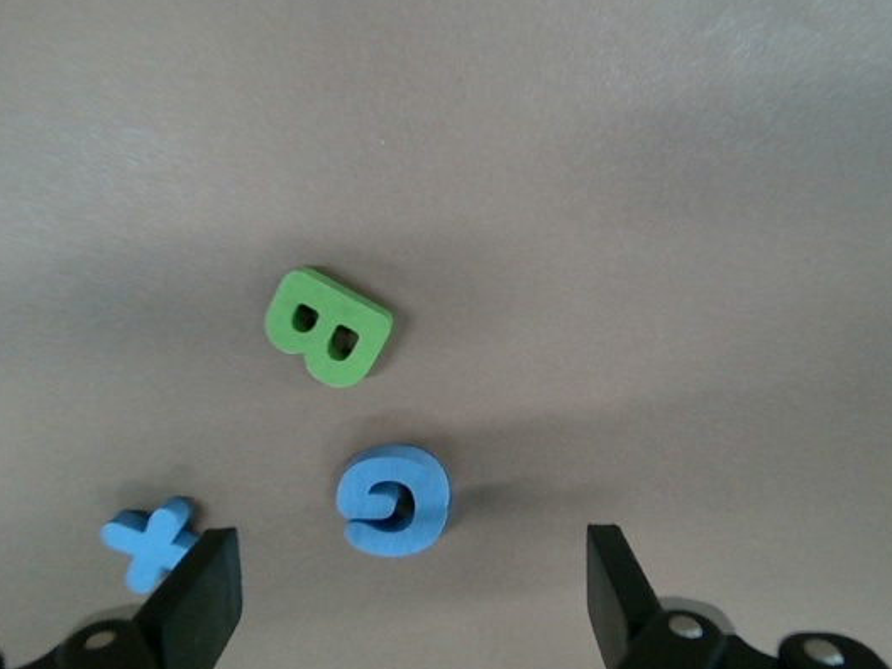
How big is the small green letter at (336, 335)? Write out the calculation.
Real size ≈ 3.1 cm
Edges: (273, 300), (376, 358)
Size in pixels = √((376 − 273)² + (358 − 300)²) = 118 px
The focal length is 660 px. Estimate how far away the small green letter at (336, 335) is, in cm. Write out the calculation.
Depth = focal length × real size / size in pixels = 660 × 3.1 / 118 = 17.3 cm
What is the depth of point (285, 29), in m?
0.167
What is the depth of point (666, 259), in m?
0.174
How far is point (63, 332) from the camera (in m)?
0.187
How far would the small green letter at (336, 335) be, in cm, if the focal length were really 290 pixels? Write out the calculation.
Depth = focal length × real size / size in pixels = 290 × 3.1 / 118 = 7.6 cm
